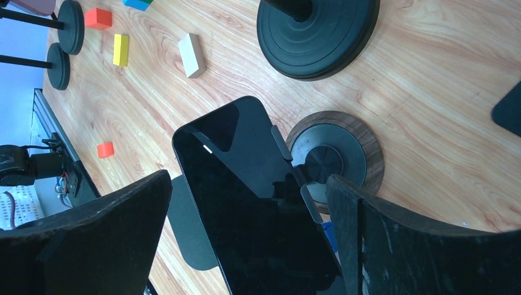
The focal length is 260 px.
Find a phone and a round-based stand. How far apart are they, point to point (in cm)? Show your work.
Phone: pixel (268, 239), depth ≈ 16.9 cm
Round-based stand: pixel (311, 45), depth ≈ 22.2 cm
Difference across the image ≈ 15.0 cm
Depth difference = 22.2 − 16.9 = 5.3 cm
Distance = √(difference across the image² + depth difference²) = √(15.0² + 5.3²) = 15.9 cm
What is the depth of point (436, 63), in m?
0.185
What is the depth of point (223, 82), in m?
0.313
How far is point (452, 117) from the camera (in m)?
0.182
